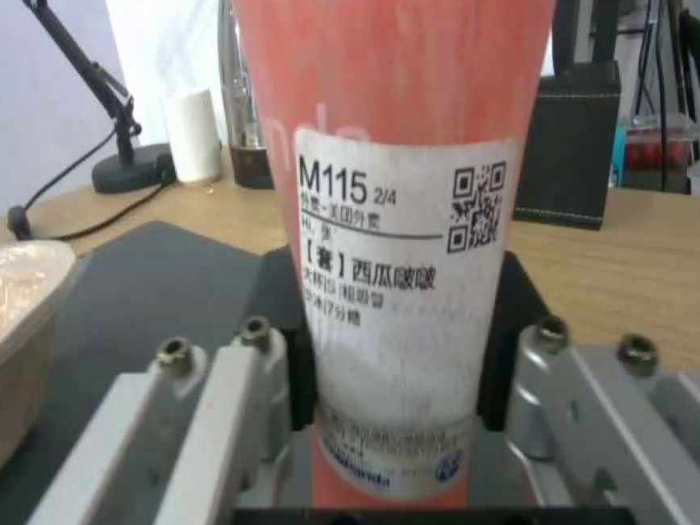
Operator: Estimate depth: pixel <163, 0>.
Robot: roughly 30.5 in
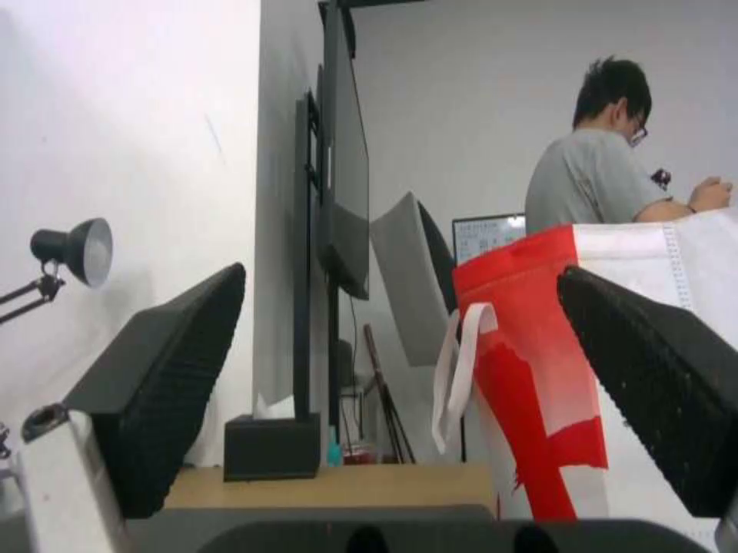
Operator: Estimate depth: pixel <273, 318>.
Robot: roughly 42.8 in
